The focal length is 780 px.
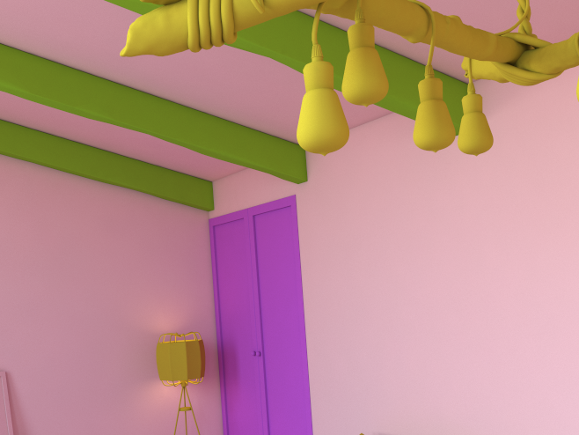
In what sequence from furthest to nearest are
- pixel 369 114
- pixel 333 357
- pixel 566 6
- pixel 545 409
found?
pixel 333 357, pixel 369 114, pixel 545 409, pixel 566 6

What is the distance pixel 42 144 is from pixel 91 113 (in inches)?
68.2

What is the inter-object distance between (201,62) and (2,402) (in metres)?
3.54

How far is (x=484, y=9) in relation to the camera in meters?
3.89

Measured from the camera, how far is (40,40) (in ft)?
16.5

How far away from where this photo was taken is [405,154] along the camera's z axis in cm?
523

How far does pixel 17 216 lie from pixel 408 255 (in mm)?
3629

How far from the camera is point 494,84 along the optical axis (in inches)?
179

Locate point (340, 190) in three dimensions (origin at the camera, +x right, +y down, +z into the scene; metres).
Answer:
(0.38, -0.20, 5.87)

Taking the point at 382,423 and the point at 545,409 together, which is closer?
the point at 545,409

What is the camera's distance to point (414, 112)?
456 cm

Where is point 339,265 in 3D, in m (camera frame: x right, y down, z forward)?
(0.37, 0.36, 5.88)

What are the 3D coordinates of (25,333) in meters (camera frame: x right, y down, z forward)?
(-2.34, 1.02, 6.77)

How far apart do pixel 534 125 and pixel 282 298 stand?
2966 mm

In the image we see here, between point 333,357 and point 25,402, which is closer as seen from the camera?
point 333,357

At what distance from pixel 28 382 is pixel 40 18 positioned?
3.43 m

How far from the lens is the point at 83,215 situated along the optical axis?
282 inches

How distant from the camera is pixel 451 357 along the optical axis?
15.9ft

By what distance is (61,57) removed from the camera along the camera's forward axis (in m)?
5.24

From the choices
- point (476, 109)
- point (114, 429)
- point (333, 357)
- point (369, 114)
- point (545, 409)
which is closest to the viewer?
point (476, 109)

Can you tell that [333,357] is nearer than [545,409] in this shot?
No

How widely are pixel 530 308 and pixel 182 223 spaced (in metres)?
4.14

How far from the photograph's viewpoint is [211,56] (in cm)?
488
